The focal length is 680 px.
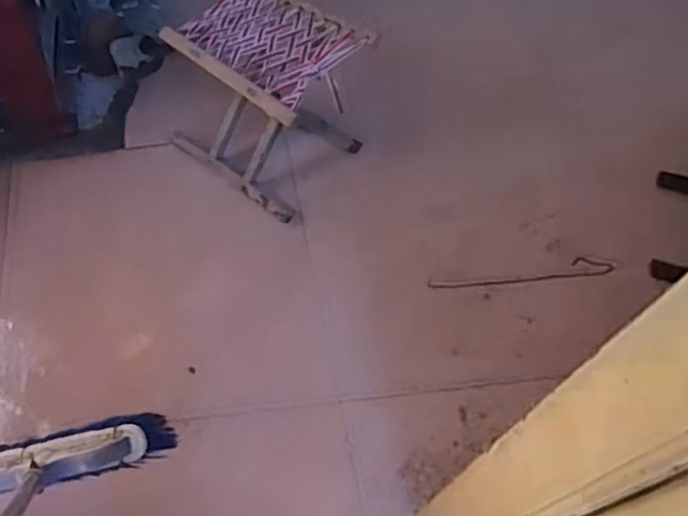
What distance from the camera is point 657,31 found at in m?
1.991

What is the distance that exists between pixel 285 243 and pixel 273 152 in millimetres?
215

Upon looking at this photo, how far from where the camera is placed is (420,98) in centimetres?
159.2

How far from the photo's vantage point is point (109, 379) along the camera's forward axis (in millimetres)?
1323

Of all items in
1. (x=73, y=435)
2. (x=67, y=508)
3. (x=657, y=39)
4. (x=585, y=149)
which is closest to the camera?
(x=73, y=435)

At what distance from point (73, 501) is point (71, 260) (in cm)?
47.3

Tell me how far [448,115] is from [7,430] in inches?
44.93

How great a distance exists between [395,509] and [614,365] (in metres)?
0.699

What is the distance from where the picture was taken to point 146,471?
3.776 feet

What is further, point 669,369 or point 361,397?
point 361,397

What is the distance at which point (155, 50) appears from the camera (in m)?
1.593

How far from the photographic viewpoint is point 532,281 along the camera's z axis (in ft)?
4.555

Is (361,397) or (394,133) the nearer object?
(361,397)

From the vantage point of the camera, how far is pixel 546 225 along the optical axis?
4.771 feet

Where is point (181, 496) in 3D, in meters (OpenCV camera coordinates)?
(-0.278, 0.402, 1.148)

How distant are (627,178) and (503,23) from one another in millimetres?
449

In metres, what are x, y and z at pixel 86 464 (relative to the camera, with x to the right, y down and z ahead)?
(-0.330, 0.266, 0.844)

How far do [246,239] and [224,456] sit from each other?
438 millimetres

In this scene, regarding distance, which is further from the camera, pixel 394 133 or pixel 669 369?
pixel 394 133

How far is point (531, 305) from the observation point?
53.87 inches

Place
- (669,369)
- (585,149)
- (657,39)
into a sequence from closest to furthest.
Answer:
(669,369) < (585,149) < (657,39)

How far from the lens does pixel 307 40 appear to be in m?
1.232

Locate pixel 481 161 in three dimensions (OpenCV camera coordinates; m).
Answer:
(0.283, -0.214, 1.549)
